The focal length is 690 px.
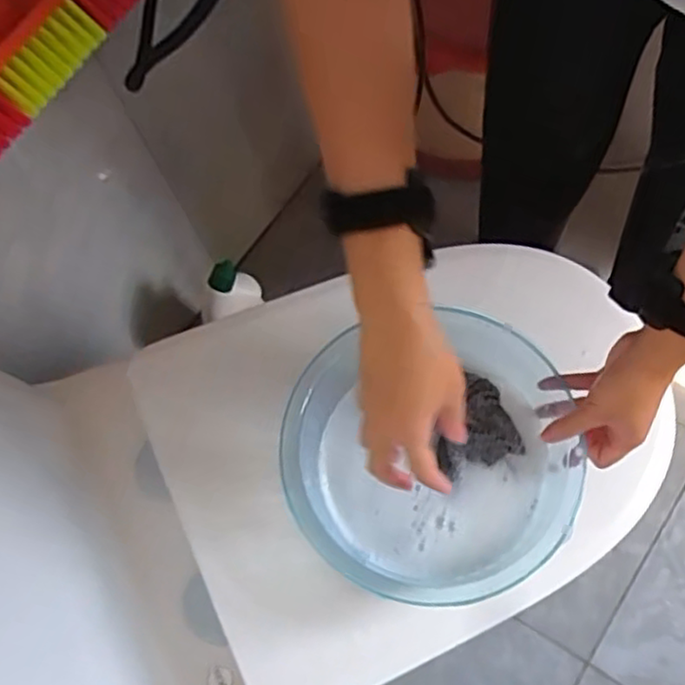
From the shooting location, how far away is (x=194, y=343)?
0.664 meters

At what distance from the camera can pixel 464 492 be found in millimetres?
556

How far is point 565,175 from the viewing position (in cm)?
79.0

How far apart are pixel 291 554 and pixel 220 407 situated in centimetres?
14.7

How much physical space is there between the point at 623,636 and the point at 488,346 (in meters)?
0.618

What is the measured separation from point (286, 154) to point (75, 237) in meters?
0.342

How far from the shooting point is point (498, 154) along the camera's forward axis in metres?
0.807

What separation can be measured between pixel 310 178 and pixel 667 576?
2.818 ft

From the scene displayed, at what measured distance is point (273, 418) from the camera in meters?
0.622

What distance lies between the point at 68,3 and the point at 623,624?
0.972 m

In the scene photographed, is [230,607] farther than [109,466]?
No

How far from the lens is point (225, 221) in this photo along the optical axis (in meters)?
1.031

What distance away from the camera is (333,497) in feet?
1.857

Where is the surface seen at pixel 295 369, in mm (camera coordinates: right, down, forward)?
(-40, 27, 639)

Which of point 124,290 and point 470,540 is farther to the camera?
point 124,290

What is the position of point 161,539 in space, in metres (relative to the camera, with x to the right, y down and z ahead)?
(-0.164, 0.184, 0.645)

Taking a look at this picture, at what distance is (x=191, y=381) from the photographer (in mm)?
644

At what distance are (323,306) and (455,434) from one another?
0.723 ft

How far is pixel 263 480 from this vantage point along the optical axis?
0.591 meters

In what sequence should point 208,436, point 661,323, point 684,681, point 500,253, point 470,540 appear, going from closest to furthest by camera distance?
1. point 661,323
2. point 470,540
3. point 208,436
4. point 500,253
5. point 684,681

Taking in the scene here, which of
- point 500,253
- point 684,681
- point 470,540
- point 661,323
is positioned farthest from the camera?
point 684,681

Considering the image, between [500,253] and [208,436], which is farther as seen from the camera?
[500,253]

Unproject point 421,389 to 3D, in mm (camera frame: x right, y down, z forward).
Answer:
(50, 30, 427)
